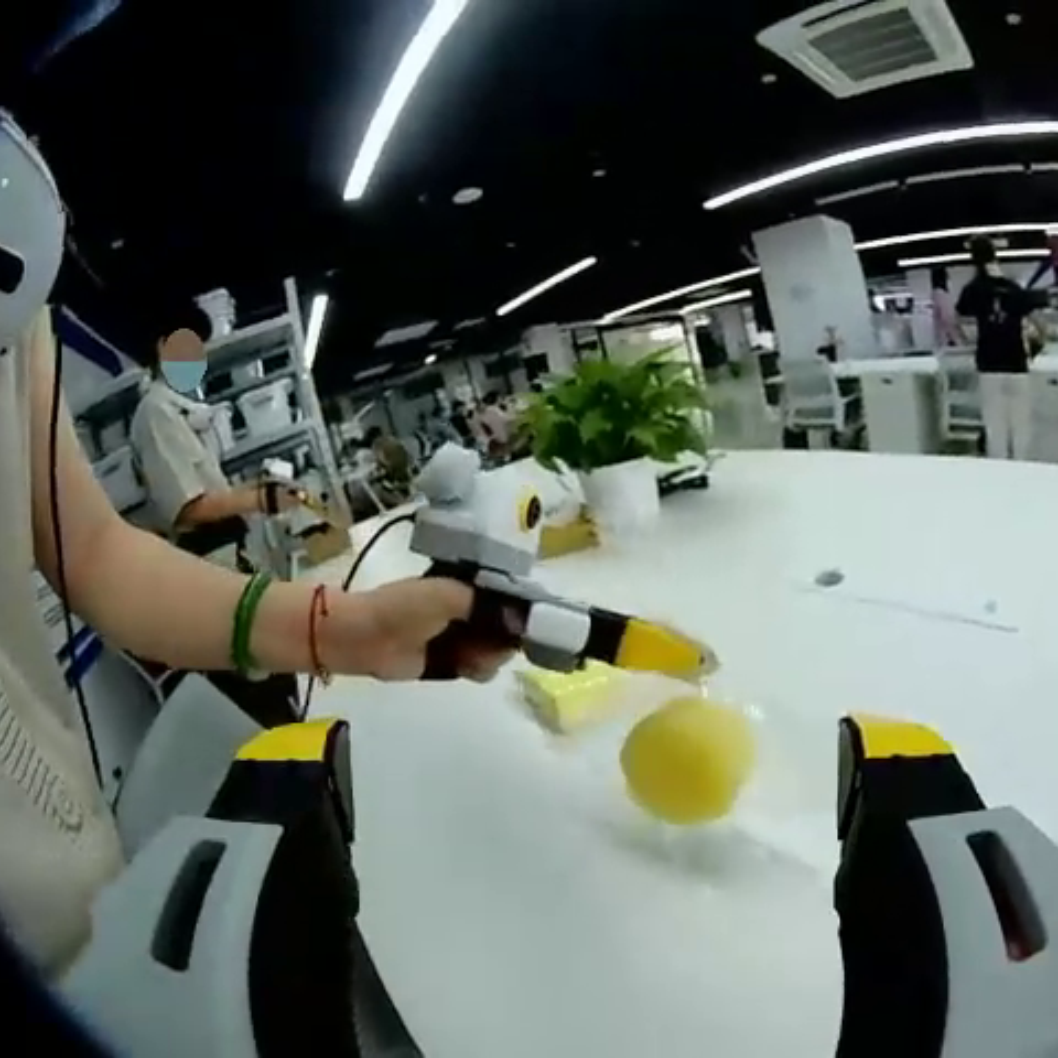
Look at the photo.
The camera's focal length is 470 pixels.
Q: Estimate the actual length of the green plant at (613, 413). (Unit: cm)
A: 34.5
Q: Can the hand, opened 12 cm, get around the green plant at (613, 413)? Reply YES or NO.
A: NO
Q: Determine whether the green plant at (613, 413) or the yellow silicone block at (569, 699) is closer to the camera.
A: yellow silicone block
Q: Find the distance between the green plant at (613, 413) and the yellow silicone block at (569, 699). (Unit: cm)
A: 53.3
